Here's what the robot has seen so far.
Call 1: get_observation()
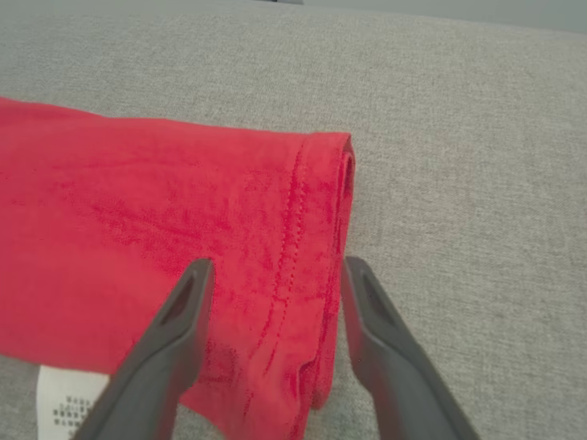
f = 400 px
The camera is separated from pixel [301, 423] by 103 mm.
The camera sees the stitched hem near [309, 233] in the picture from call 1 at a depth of 132 mm.
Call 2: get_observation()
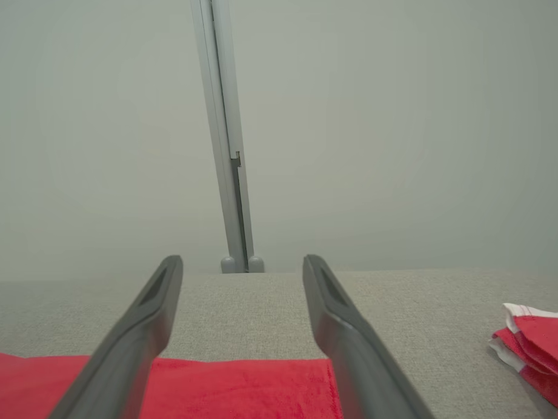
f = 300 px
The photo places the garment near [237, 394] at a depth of 208 mm.
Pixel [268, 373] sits 223 mm from the camera.
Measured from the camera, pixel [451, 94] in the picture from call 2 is 622 mm away.
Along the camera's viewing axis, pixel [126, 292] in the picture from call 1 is 126 mm out.
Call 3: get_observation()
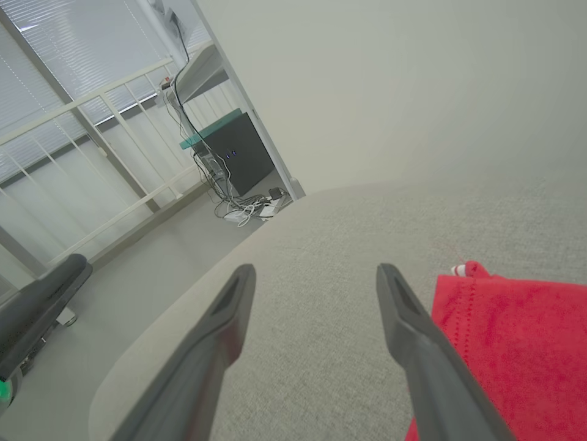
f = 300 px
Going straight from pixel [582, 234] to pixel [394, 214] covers 178 mm.
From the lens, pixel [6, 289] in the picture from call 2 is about 418 mm away.
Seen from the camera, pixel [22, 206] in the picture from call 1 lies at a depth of 147 mm.
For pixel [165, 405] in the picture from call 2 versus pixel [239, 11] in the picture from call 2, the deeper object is pixel [239, 11] in the picture from call 2.
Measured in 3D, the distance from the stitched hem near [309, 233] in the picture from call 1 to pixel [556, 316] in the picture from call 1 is 91 mm.
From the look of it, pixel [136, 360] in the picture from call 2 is 63 mm from the camera.
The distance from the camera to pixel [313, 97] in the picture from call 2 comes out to 633 mm.
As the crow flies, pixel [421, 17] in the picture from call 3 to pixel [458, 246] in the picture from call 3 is 491 mm.
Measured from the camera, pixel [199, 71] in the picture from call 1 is 225 mm away.
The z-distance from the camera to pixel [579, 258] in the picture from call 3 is 180 mm.
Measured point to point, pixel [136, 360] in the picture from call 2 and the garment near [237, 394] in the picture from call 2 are 178 mm apart.
